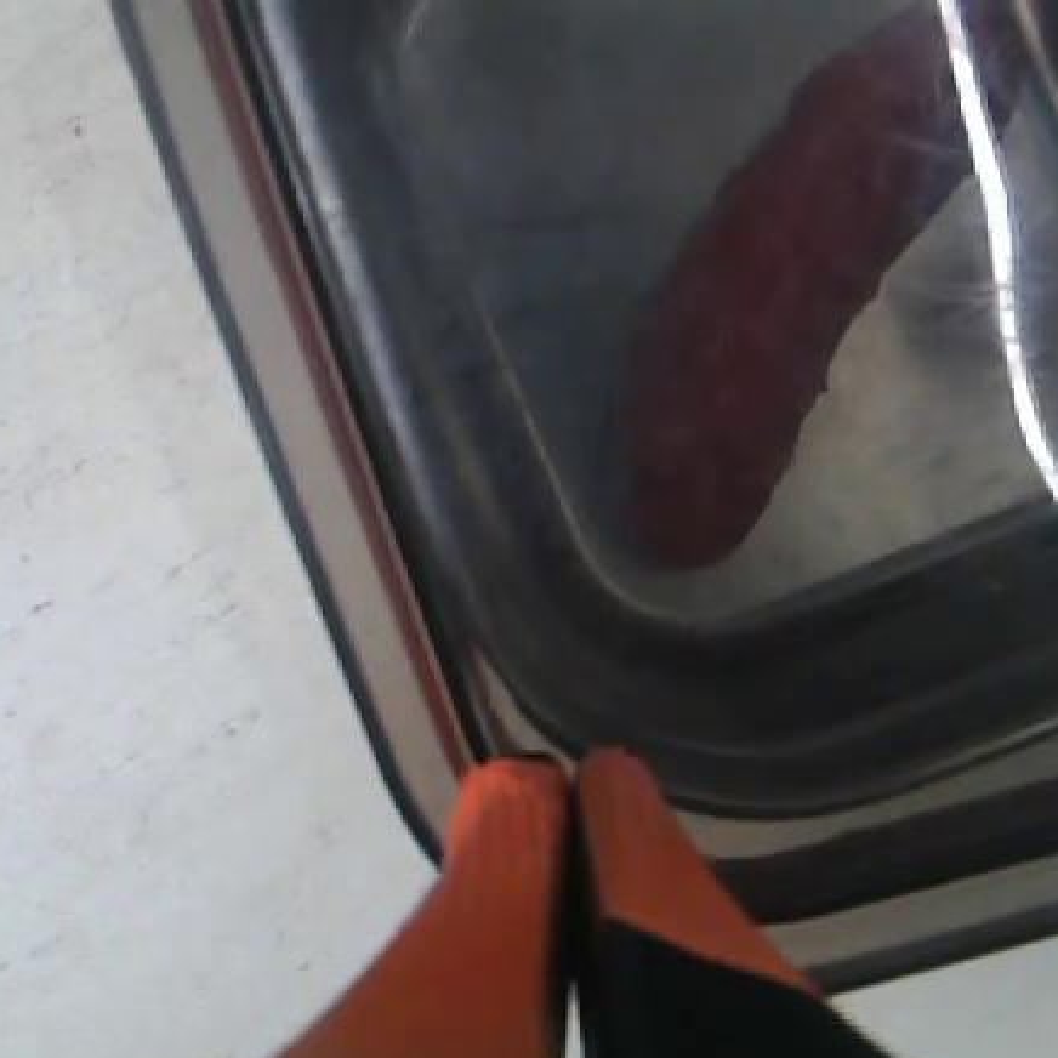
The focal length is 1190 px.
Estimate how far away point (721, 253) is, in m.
0.187
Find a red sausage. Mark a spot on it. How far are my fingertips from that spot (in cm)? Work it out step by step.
Where the fingertips would meet: pixel (573, 845), depth: about 12.0 cm
Red sausage: pixel (799, 236), depth: about 18.6 cm
Ahead = object depth - fingertip depth = 18.6 - 12.0 = 6.6 cm
Right of the fingertips: about 3.6 cm
Down from the fingertips: about -7.7 cm
Total distance = sqrt(ahead^2 + right^2 + down^2) = sqrt(6.6^2 + 3.6^2 + (-7.7)^2) = 10.8 cm
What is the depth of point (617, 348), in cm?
18.9
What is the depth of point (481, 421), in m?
0.191
